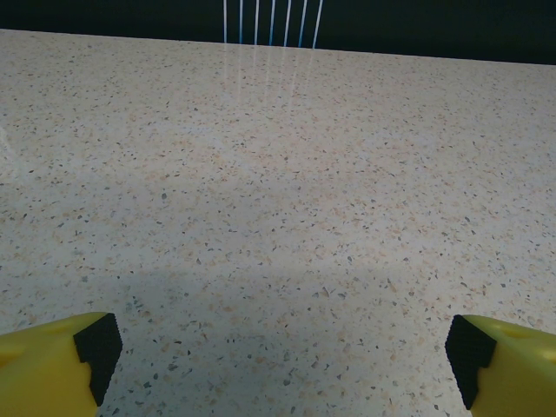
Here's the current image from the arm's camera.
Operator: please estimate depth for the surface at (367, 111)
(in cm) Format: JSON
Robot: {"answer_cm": 32.2}
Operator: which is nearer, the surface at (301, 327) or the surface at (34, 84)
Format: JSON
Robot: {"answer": "surface at (301, 327)"}
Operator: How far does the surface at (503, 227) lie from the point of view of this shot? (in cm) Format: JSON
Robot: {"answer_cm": 23.7}
